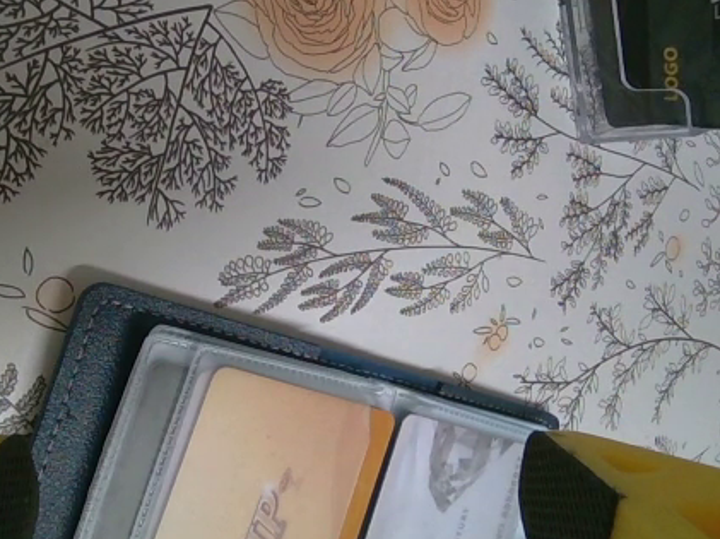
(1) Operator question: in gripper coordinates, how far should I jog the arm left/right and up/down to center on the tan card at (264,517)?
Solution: 0.1 inches to the left / 2.0 inches down
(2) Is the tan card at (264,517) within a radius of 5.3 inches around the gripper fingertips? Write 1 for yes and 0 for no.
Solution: 1
